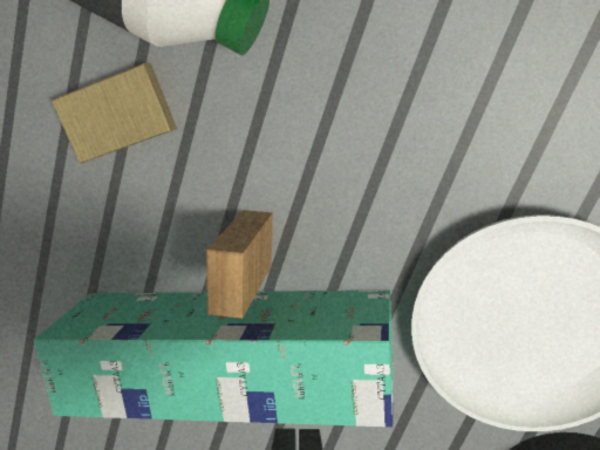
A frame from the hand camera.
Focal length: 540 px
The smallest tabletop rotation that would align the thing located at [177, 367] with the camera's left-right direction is 5°.
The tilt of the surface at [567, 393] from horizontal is 38°.
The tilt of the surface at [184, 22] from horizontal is 47°.
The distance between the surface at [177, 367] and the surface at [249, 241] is 0.08 m.
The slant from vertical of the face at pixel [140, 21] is 47°.
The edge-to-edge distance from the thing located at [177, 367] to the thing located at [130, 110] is 0.09 m.
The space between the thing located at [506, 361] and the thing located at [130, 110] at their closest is 0.16 m.
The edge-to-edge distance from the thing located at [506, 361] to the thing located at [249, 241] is 0.08 m.
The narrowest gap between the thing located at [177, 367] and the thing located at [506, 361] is 0.01 m.
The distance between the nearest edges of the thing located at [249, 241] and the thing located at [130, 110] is 0.06 m.
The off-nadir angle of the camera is 20°.
